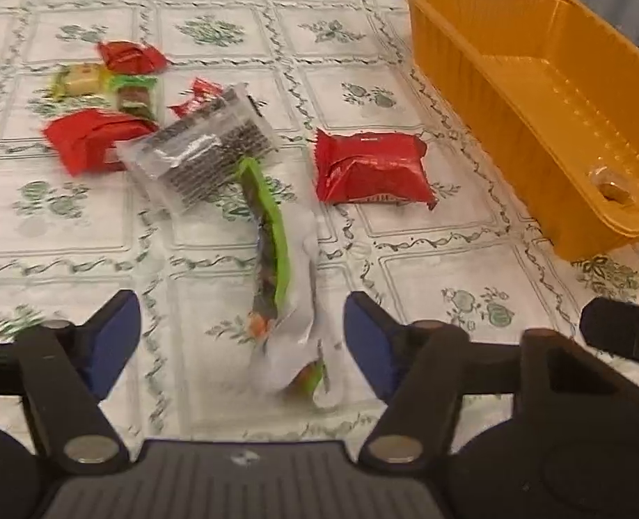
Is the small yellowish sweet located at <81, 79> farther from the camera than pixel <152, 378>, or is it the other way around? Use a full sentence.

Comparing pixel <152, 378> and the small yellowish sweet located at <81, 79>, the more distant object is the small yellowish sweet located at <81, 79>.

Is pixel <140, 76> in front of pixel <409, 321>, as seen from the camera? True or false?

false

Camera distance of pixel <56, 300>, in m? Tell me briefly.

The distance from the camera to pixel <56, 300> is 0.206 metres.

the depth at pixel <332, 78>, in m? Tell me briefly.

From the lens, pixel <332, 78> is about 0.350 metres away.

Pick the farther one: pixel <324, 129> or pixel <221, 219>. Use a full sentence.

Given pixel <324, 129> and pixel <221, 219>, the farther one from the lens is pixel <324, 129>.

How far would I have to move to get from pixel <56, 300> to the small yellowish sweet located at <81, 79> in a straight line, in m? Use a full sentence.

Pixel <56, 300> and the small yellowish sweet located at <81, 79> sit about 0.158 metres from each other.

